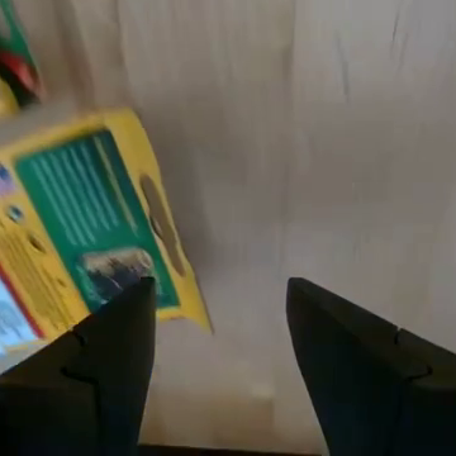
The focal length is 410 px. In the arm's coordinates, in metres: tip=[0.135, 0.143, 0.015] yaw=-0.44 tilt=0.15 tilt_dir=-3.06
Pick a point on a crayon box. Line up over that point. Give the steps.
Crayon box: pixel (27, 259)
Where the gripper would land: (233, 244)
Error right in the picture: about -0.066 m
Error up in the picture: about -0.003 m
Picture right, in the arm's axes = (cos(yaw), sin(yaw)) = (cos(-0.44), sin(-0.44)) = (0.905, -0.426)
Picture up, in the arm's axes = (-sin(yaw), cos(yaw)) = (0.426, 0.905)
Move = error right * picture right + error up * picture up = -0.066 * (0.905, -0.426) + (-0.003) * (0.426, 0.905) = (-0.061, 0.025) m
New position = tip + move = (0.135, 0.143) + (-0.061, 0.025) = (0.074, 0.168) m
Distance to move = sqrt((-0.061)^2 + 0.025^2) = 0.066 m
Lined up before the move (within 0.02 m)? 0.066 >= 0.02, so no
